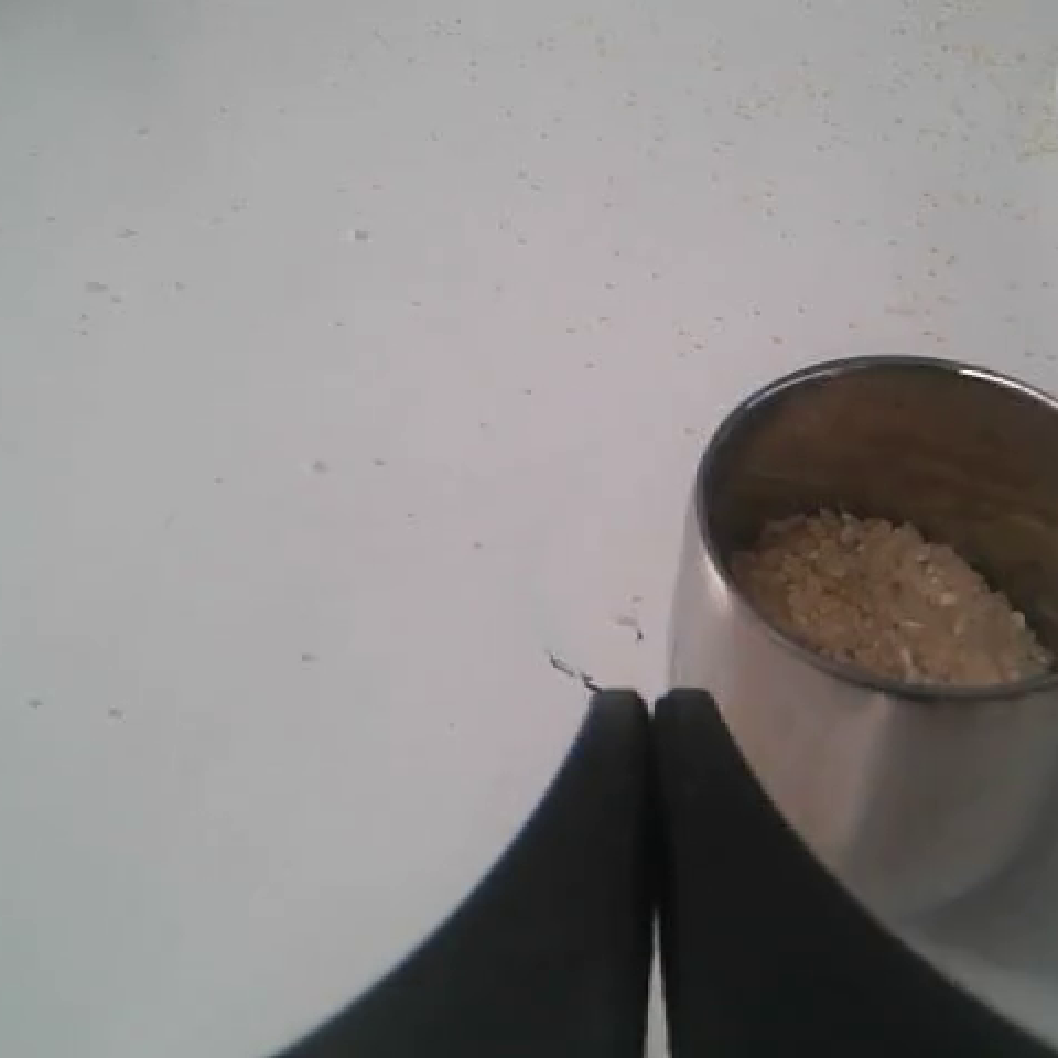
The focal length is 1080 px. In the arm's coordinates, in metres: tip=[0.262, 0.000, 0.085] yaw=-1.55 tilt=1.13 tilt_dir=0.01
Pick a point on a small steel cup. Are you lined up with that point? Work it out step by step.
Small steel cup: at (913, 787)
Going straight down, the gripper lands at: (632, 1028)
Offset right in the picture ≈ 0.037 m
Offset up in the picture ≈ 0.013 m
Picture right, in the arm's axes = (cos(yaw), sin(yaw)) = (cos(-1.55), sin(-1.55)) = (0.021, -1.000)
Picture up, in the arm's axes = (-sin(yaw), cos(yaw)) = (1.000, 0.021)
Move = offset right × picture right + offset up × picture up = 0.037 × (0.021, -1.000) + 0.013 × (1.000, 0.021) = (0.014, -0.037) m
Target = tip + move = (0.262, 0.000) + (0.014, -0.037) = (0.276, -0.037) m
Distance to move = √(0.014² + (-0.037)²) = 0.040 m
Lined up (within 0.02 m)? 0.040 ≥ 0.02, so no
